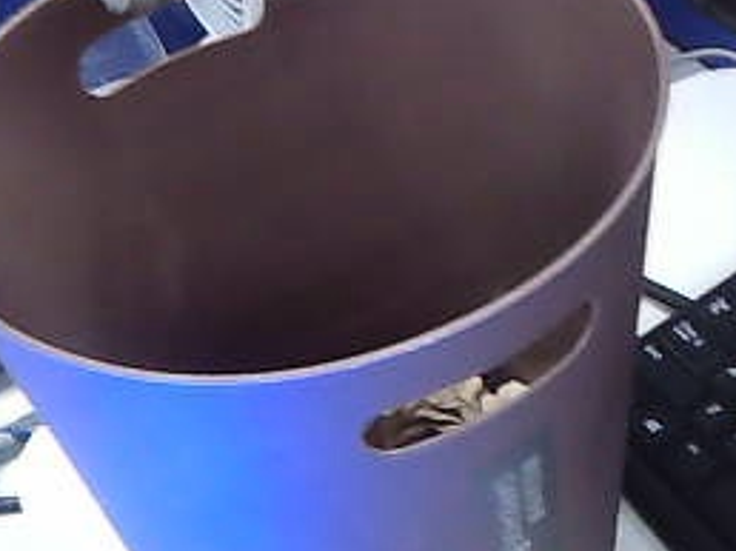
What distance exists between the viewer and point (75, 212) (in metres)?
0.426

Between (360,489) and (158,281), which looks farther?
(158,281)

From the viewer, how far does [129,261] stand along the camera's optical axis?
17.89 inches

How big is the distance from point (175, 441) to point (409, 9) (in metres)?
0.189

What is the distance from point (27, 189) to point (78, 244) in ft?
0.103

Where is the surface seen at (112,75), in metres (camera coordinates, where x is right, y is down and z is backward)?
(-0.087, -0.067, -0.447)

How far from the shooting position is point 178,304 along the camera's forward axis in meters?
0.479

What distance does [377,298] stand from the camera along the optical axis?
0.519 m

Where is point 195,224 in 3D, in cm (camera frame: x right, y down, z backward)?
(-6.2, -1.8, -47.0)

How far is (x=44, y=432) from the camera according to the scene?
68.4 cm

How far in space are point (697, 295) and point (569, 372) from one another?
32.6 centimetres

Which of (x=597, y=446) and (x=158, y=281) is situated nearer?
(x=597, y=446)

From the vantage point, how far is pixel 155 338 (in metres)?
0.474

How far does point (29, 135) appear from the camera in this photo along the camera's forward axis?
40.5 centimetres

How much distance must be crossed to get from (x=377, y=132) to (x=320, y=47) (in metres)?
0.038

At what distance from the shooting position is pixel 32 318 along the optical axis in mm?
395

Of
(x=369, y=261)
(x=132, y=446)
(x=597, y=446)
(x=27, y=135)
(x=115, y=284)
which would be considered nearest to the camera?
(x=132, y=446)

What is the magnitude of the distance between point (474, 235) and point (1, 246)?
0.178m

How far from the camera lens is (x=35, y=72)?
402 mm

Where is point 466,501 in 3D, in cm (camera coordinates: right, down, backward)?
(2.5, 5.8, -33.1)

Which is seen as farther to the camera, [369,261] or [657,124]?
[369,261]

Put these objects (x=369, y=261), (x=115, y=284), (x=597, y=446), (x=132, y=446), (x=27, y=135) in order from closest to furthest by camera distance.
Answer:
(x=132, y=446)
(x=597, y=446)
(x=27, y=135)
(x=115, y=284)
(x=369, y=261)

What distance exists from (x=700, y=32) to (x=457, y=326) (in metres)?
0.576
